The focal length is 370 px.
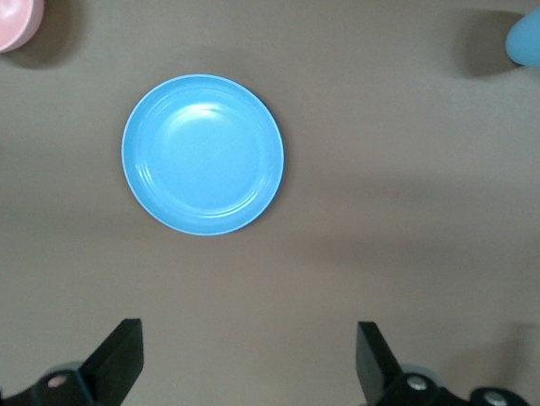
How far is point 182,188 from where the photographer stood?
0.478 m

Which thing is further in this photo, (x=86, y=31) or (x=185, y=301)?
(x=185, y=301)

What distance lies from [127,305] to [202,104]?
306 millimetres

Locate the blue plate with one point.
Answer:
[202, 154]

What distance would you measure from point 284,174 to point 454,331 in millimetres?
346

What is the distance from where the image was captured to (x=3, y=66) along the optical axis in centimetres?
44.8

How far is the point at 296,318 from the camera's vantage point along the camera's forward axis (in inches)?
20.90

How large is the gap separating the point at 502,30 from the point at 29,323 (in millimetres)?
751

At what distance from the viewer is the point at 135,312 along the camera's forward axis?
531 millimetres

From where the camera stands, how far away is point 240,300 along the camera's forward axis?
0.524 meters

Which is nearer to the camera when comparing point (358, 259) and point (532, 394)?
point (358, 259)

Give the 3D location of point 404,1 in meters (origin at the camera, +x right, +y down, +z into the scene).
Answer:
(0.160, -0.240, 0.424)

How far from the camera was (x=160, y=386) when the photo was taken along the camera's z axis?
563 millimetres

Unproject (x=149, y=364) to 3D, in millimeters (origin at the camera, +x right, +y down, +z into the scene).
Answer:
(-182, 243, 553)

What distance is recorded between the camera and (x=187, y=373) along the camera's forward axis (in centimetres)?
55.7

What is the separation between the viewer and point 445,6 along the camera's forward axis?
424mm

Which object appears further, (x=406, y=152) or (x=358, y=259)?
(x=358, y=259)

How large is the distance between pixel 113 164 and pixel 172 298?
0.203m
